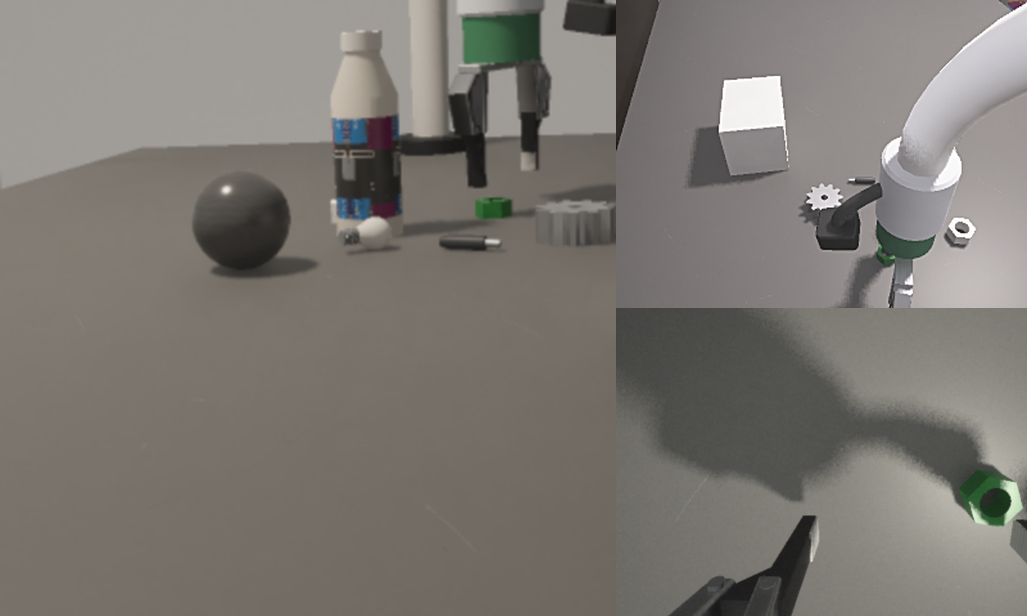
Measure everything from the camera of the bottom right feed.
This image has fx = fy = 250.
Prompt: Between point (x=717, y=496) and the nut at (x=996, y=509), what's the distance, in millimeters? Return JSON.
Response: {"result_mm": 158}

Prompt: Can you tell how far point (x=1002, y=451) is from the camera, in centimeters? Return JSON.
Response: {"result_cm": 12.3}

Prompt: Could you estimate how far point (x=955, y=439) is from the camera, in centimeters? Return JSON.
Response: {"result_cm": 12.6}

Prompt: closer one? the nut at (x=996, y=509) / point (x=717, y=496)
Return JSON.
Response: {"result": "nut at (x=996, y=509)"}

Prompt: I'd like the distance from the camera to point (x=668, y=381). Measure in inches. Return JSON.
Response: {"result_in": 5.8}

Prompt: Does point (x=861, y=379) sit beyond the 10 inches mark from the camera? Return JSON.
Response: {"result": false}

